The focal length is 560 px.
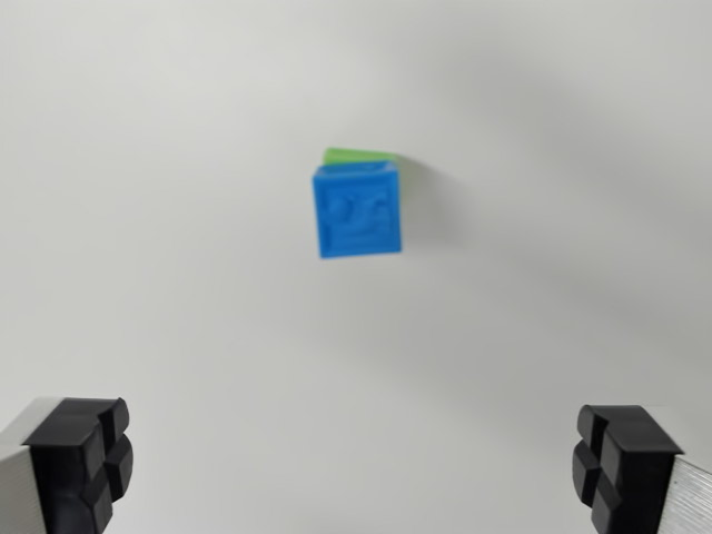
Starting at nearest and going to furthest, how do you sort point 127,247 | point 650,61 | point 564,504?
point 650,61 → point 127,247 → point 564,504

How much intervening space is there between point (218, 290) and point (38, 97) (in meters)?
0.203

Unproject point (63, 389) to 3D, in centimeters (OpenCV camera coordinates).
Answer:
(-27.0, 10.9, 51.0)

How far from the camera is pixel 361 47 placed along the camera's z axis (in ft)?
1.409

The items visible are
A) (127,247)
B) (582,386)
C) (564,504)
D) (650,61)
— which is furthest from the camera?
(564,504)

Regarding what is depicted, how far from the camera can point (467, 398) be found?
511 mm

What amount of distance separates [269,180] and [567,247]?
9.95 inches

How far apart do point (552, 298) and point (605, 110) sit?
15.7 cm

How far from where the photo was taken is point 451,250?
47.3cm

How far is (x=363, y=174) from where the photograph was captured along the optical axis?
0.355 m

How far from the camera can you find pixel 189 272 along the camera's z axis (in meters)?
0.479

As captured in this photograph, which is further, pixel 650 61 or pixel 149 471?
pixel 149 471

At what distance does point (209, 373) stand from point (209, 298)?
7.1 centimetres

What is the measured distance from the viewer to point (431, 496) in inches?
21.29

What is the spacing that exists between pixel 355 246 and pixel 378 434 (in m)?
0.231

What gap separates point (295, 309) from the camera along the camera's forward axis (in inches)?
19.23

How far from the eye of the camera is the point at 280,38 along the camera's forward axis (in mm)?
428

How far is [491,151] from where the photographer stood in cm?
45.0

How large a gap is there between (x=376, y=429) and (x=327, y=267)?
0.162 metres

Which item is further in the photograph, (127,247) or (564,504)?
(564,504)

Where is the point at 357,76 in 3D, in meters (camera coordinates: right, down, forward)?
(-0.006, -0.149, 0.435)

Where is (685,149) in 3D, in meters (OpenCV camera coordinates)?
(0.254, -0.095, 0.450)

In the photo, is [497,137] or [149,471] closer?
[497,137]
